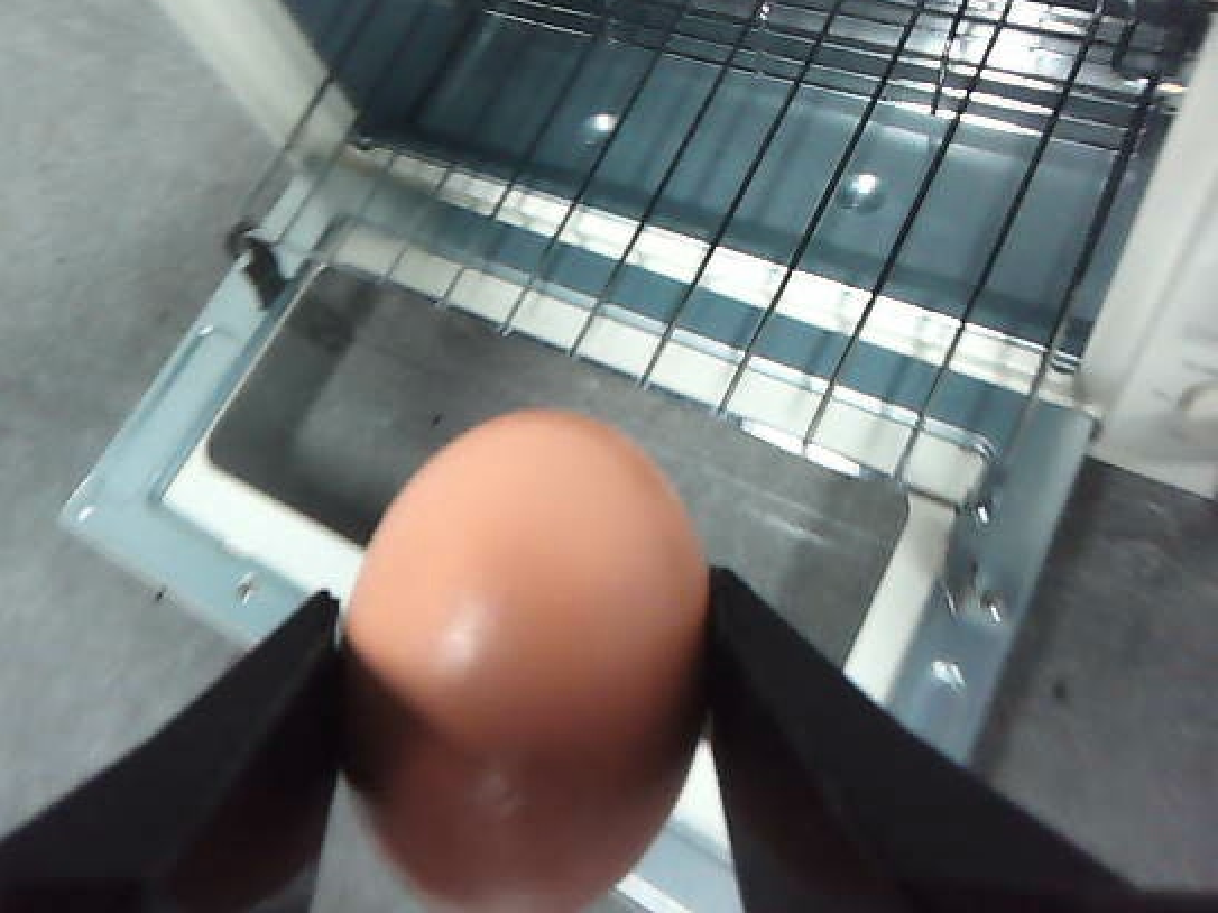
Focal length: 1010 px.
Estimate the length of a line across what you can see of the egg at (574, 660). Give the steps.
Actual span: about 3.8 cm
Endpoints: (346, 660), (700, 660)
Apparent span = 700 - 346 = 354 px
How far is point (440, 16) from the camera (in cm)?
41.0
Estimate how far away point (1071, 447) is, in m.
0.284
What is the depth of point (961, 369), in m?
0.285
